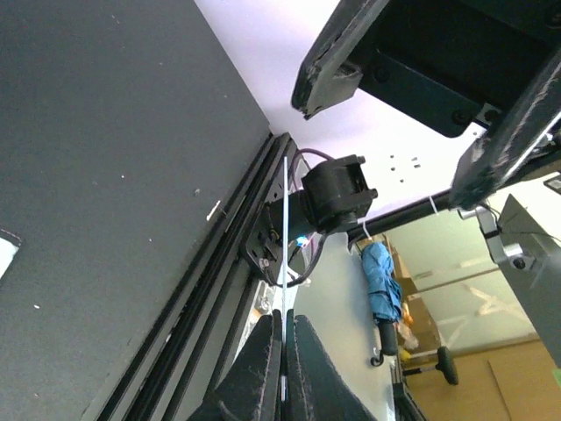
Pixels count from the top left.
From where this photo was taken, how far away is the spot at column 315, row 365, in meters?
About 0.06 m from the camera.
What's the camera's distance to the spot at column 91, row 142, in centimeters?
It's about 29 cm away.
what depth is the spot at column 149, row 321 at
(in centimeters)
27 cm from the camera.
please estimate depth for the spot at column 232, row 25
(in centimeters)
Roughly 65 cm.
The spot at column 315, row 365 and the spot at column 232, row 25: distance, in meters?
Best guess: 0.71 m.
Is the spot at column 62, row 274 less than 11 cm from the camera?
No
